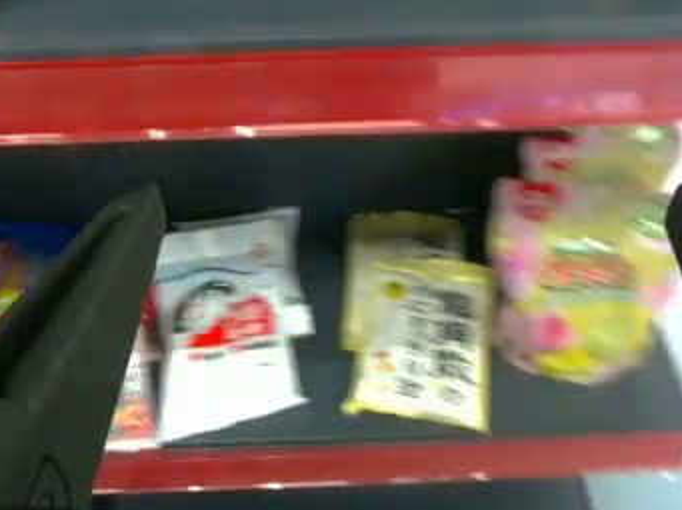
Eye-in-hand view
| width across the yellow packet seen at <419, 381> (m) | 0.118 |
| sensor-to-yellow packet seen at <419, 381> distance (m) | 0.642 |
